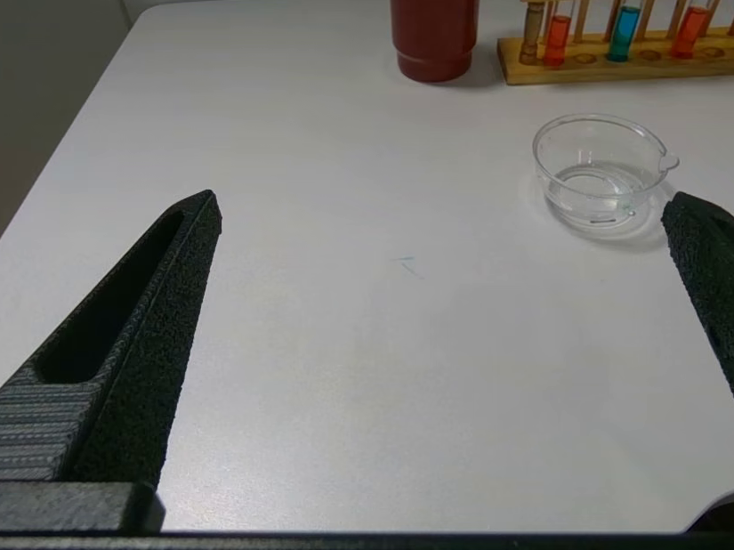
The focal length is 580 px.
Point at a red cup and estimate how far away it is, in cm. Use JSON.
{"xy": [434, 12], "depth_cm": 47.3}
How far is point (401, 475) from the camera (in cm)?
27.9
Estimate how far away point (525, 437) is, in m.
0.289
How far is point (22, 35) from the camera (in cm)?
71.3
